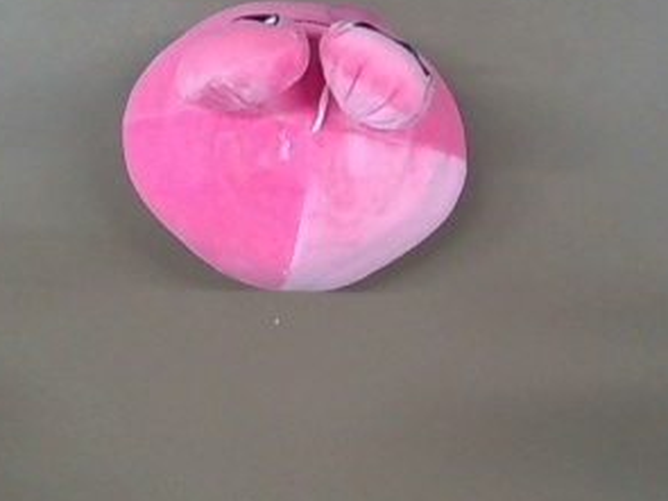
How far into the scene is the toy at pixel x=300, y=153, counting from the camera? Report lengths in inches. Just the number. 16.2
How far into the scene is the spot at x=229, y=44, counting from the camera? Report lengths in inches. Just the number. 14.2
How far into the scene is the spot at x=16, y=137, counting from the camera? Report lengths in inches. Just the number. 21.8
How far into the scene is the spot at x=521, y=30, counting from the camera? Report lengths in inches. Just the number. 21.3
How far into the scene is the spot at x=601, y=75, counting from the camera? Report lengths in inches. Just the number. 21.5
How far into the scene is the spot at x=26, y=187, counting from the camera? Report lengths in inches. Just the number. 22.0
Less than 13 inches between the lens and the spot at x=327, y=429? no
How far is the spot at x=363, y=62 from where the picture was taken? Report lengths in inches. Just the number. 14.5
